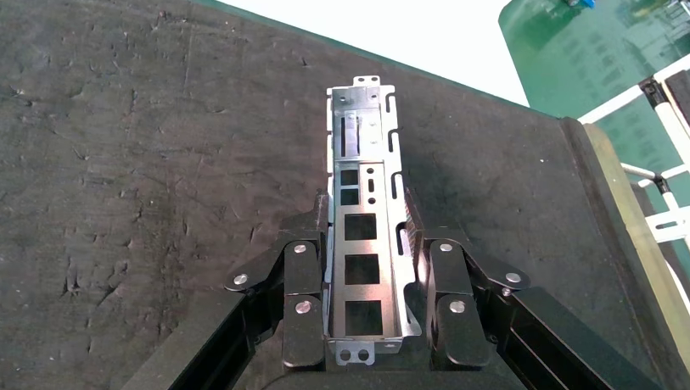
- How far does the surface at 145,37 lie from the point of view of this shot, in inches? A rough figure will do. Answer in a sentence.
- The surface at 145,37 appears at a camera distance of 7 inches.
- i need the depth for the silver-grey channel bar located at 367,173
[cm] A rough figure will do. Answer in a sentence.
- The distance from the camera to the silver-grey channel bar located at 367,173 is 18 centimeters.
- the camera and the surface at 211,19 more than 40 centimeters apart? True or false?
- false
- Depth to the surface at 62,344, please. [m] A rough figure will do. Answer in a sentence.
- The surface at 62,344 appears at a camera distance of 0.13 meters.
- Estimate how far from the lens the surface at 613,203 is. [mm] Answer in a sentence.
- The z-distance from the camera to the surface at 613,203 is 318 millimeters.
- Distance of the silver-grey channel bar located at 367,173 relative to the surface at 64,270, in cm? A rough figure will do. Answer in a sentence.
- The vector from the surface at 64,270 to the silver-grey channel bar located at 367,173 has a length of 13 centimeters.
